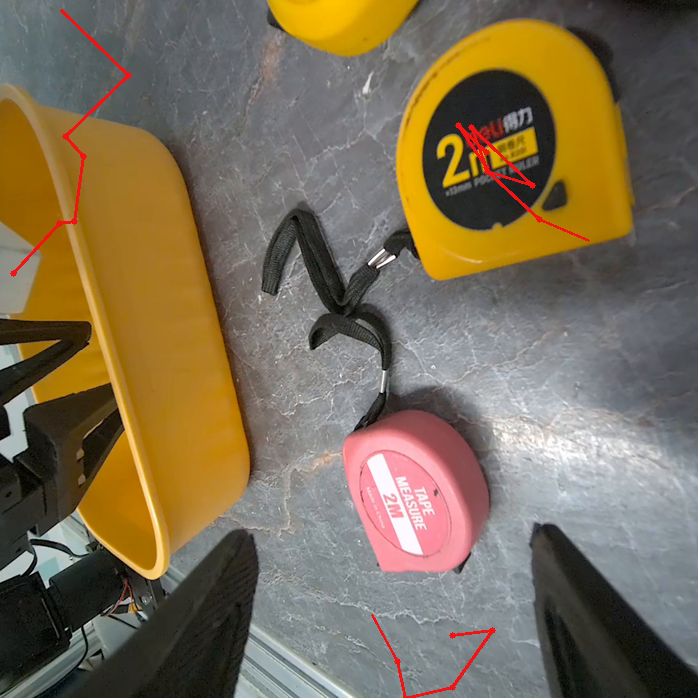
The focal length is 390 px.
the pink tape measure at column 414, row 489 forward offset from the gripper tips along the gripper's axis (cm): 4.9
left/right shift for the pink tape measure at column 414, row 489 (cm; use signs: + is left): -0.9
